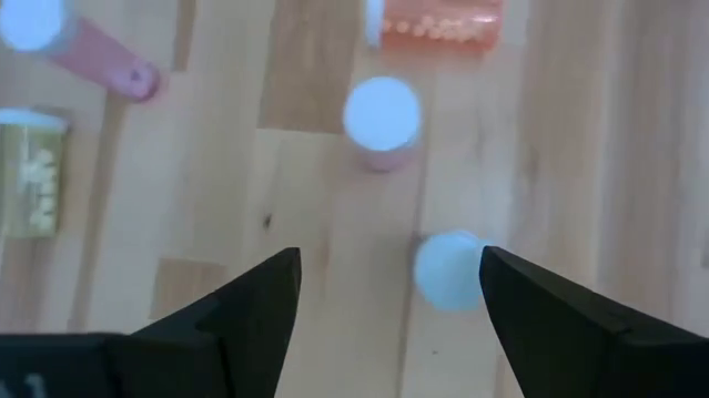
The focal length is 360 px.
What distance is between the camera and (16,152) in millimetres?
193

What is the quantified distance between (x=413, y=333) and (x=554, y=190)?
99 millimetres

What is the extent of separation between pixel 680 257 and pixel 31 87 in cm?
35.0

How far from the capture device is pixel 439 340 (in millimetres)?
174

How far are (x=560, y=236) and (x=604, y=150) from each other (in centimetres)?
4.8

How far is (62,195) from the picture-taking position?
19.6cm

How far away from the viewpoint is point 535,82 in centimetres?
18.0

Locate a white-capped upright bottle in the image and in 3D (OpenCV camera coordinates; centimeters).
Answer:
(381, 114), at (0.9, -2.9, 12.3)

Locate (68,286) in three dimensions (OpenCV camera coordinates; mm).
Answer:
(-153, 47, 192)

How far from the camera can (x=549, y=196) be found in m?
0.175

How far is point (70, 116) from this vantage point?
199 millimetres

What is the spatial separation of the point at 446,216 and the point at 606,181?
80mm

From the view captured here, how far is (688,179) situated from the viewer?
17.0 cm

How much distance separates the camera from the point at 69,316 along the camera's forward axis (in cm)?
19.1

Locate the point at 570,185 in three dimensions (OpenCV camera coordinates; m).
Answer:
(0.106, -0.007, 0.175)
